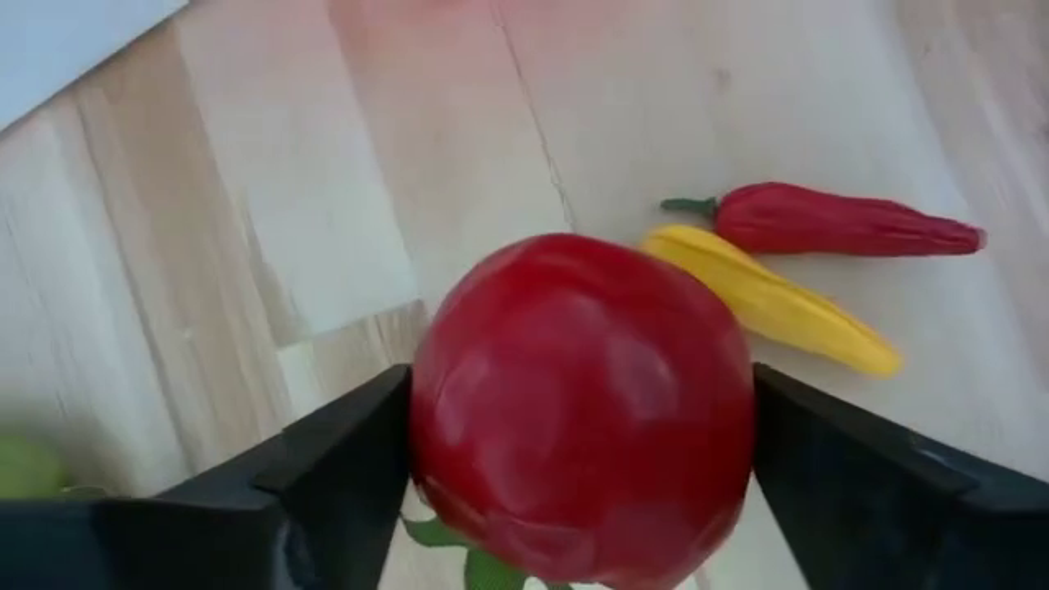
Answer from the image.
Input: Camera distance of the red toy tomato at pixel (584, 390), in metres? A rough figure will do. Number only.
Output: 0.07
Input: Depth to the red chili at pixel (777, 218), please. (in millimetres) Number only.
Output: 125
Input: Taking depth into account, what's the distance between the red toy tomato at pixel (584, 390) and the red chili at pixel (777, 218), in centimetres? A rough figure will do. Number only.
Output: 8
